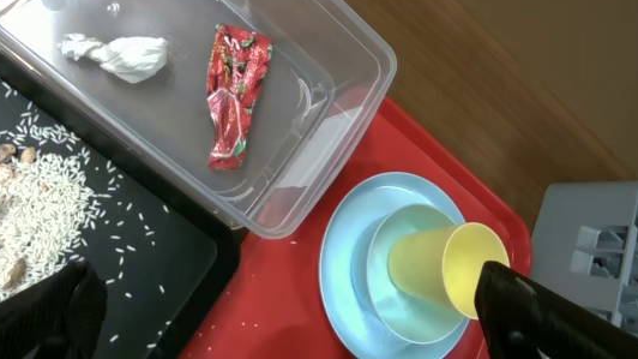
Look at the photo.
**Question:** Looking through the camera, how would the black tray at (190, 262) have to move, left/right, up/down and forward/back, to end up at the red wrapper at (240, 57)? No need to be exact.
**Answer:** Right: 4 cm, up: 18 cm, forward: 4 cm

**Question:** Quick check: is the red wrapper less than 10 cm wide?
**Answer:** Yes

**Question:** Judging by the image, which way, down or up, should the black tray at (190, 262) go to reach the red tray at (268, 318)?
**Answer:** Down

